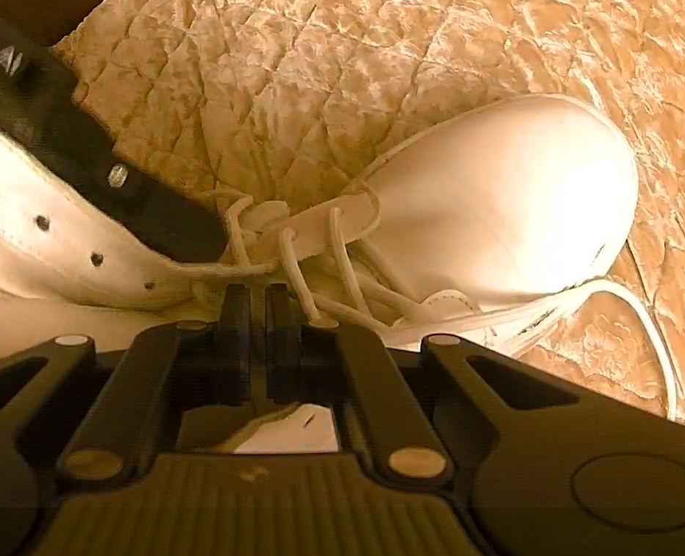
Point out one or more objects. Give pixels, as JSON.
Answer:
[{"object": "lace strand", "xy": [297, 270]}, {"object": "white lace-up shoe", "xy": [510, 196]}]

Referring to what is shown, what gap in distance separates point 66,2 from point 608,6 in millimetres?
426

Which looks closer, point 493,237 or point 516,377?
point 516,377

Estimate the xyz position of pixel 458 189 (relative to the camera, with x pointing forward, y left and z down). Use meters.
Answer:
(0.242, -0.053, -0.039)

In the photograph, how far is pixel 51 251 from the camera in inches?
5.29

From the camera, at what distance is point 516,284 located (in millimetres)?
240

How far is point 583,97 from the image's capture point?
1.022ft

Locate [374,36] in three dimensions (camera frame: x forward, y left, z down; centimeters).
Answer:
(34.1, -2.5, -15.9)

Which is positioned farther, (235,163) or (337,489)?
(235,163)

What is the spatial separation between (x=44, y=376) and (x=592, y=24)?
1.246 ft

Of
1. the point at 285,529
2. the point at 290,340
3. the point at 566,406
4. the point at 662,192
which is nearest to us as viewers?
the point at 285,529

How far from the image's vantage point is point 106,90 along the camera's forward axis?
36.3 cm

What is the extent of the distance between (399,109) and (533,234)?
5.25 inches

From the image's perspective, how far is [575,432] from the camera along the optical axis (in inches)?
2.63

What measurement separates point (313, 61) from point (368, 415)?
31.4 cm

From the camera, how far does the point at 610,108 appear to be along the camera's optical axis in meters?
0.31

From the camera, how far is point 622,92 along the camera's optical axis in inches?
12.15

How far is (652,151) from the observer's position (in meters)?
0.30
